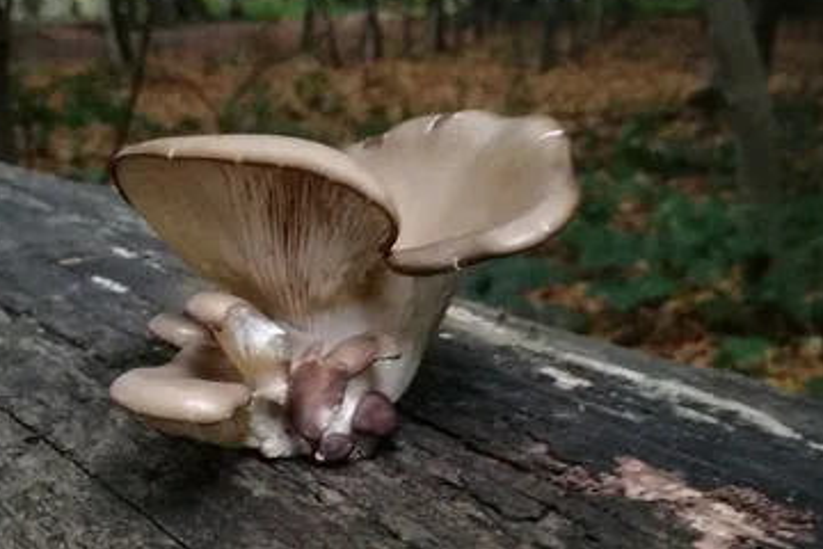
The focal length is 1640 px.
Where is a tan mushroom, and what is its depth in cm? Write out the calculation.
Location: (328, 271)
Edges: (113, 394), (561, 129)
Apparent size = √((561 − 113)² + (394 − 129)²) = 521 px
Real size ≈ 13.9 cm
Distance = focal length × real size ÷ apparent size = 1640 × 13.9 ÷ 521 = 43.8 cm
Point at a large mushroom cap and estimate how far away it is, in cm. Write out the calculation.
Location: (264, 216)
Edges: (115, 168), (385, 255)
Apparent size = √((385 − 115)² + (255 − 168)²) = 284 px
Real size ≈ 7.3 cm
Distance = focal length × real size ÷ apparent size = 1640 × 7.3 ÷ 284 = 42.2 cm
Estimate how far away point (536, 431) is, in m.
0.45
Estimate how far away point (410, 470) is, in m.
0.43
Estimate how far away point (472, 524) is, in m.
0.41
